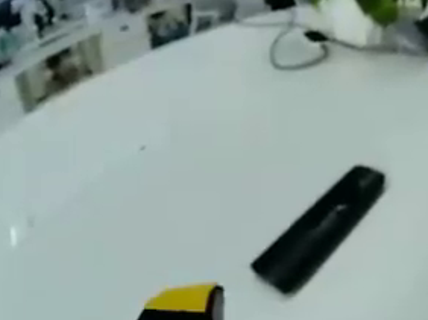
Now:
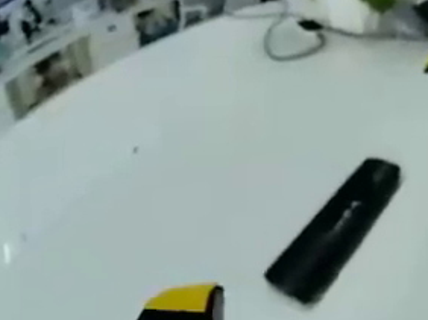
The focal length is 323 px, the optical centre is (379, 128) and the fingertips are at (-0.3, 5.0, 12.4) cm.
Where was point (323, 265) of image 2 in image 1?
[307, 259]
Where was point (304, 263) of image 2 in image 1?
[289, 257]
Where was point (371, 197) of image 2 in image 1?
[356, 202]
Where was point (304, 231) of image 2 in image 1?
[291, 228]
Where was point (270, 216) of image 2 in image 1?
[263, 214]
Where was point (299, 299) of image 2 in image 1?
[281, 289]
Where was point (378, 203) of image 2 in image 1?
[363, 207]
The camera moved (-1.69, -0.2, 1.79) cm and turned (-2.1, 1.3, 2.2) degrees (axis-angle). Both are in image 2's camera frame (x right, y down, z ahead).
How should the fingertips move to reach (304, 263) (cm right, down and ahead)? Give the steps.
Same point in image 1: (289, 257)
Lens distortion: too large to triangulate
Depth ≈ 20.3 cm
Right of the camera ≈ -5.1 cm
Down from the camera ≈ 9.2 cm
Offset = (right, down, depth) − fingertips = (-5.1, 9.2, 20.3) − (-0.3, 5.0, 12.4) = (-4.8, 4.2, 7.9) cm
Is that point where the fingertips would close? no
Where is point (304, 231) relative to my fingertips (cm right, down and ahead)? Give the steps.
Same point in image 1: (291, 228)
Lens distortion: too large to triangulate
Depth ≈ 22.7 cm
Right of the camera ≈ -5.5 cm
Down from the camera ≈ 7.6 cm
Offset = (right, down, depth) − fingertips = (-5.5, 7.6, 22.7) − (-0.3, 5.0, 12.4) = (-5.2, 2.6, 10.3) cm
Is that point where the fingertips would close? no
